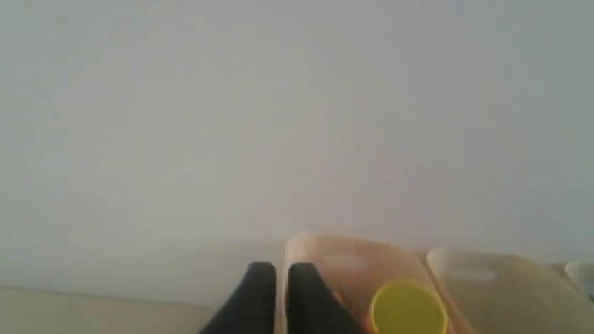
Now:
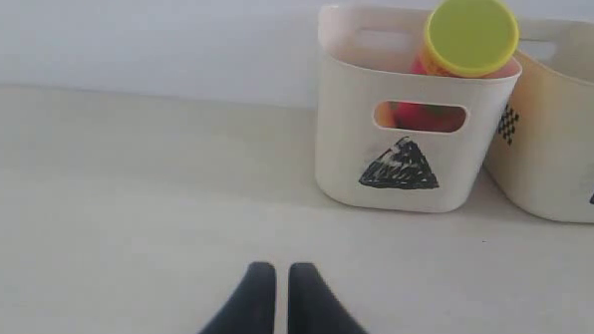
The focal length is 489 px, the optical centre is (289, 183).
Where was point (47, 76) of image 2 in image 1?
[35, 282]
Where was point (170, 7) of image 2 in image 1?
[156, 230]
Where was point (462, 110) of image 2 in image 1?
out of view
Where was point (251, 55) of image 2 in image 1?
[226, 269]
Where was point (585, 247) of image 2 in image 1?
out of view
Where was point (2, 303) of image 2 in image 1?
out of view
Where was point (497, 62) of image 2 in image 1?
out of view
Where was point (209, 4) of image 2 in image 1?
[191, 228]
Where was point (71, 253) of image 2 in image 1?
out of view
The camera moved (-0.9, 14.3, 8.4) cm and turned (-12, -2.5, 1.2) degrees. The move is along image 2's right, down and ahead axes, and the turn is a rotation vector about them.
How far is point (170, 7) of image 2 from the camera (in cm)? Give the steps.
Match in image 1: (156, 230)
Lens distortion: small
With the camera's turn undone = (156, 230) rotated by (12, 2.5, -1.2) degrees = (179, 130)
Disparity in y = 130 - 7 = 123 px
Pixels from centre = 130 - 183 = -53 px
Depth = (focal length * move down - pixels from centre * move ahead) / disparity = (489 * 14.3 - (-53) * 8.4) / 123 = (6992.7 - (-445.2)) / 123 = 7437.9 / 123 = 60.5 cm
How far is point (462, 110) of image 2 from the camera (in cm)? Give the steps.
Match in image 1: out of view, so can't triangulate
Depth by eye: about 41.6 cm
